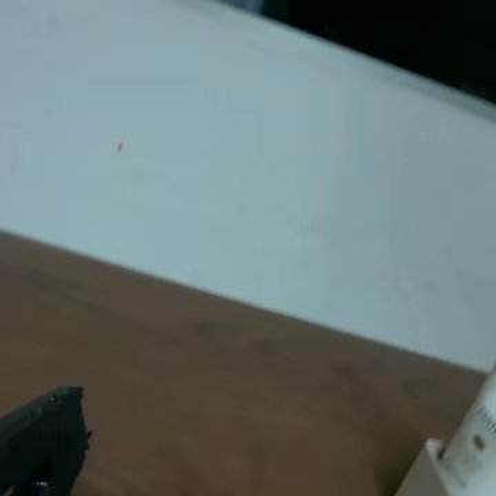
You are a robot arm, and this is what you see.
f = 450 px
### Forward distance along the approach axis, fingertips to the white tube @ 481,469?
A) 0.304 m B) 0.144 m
B) 0.144 m

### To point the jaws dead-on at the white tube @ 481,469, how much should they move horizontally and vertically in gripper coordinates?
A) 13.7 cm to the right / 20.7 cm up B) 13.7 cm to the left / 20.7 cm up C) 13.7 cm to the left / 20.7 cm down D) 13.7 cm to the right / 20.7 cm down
D) 13.7 cm to the right / 20.7 cm down

